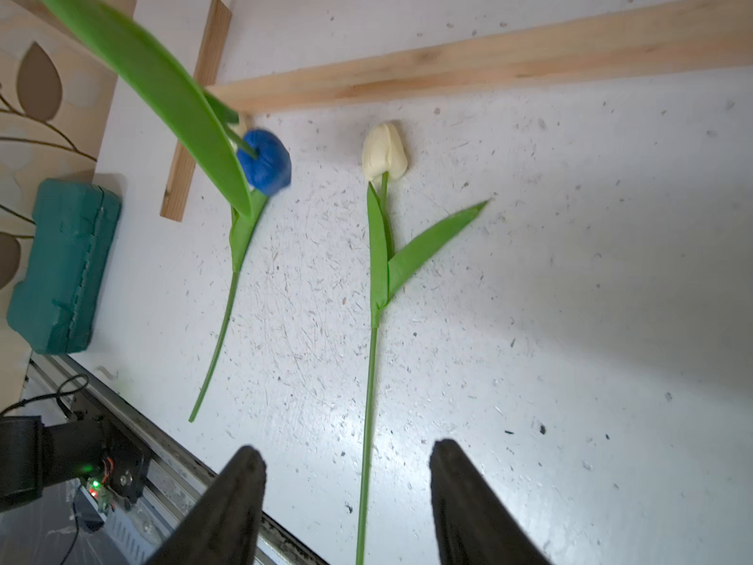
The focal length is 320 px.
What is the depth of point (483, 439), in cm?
21.4
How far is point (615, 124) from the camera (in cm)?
20.1
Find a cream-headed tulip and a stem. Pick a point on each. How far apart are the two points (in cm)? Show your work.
Cream-headed tulip: pixel (384, 152), depth ≈ 24.8 cm
Stem: pixel (234, 282), depth ≈ 34.9 cm
Gap in the image plane ≈ 17.6 cm
Depth gap = 34.9 - 24.8 = 10.1 cm
Total distance = sqrt(gap in the image plane^2 + depth gap^2) = sqrt(17.6^2 + 10.1^2) = 20.3 cm
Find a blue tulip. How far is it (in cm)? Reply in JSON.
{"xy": [269, 170], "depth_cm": 19.6}
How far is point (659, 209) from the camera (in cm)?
18.6
